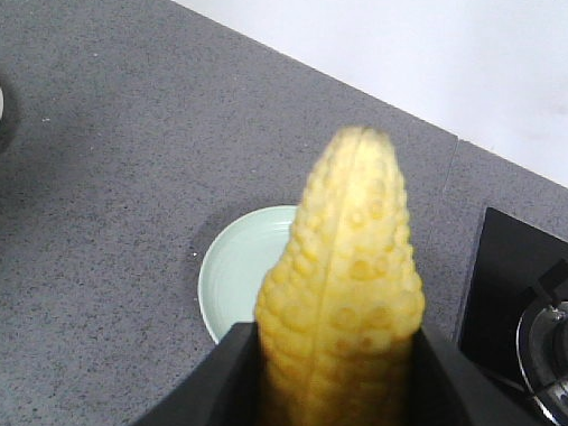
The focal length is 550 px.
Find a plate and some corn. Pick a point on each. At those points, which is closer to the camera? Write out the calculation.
Plate: at (249, 248), depth ≈ 55.2 cm
Corn: at (341, 299), depth ≈ 9.9 cm
Comparison: 9.9 < 55.2
Closer: corn
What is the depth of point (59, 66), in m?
0.636
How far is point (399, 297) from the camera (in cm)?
10.3
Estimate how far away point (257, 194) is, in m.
0.608
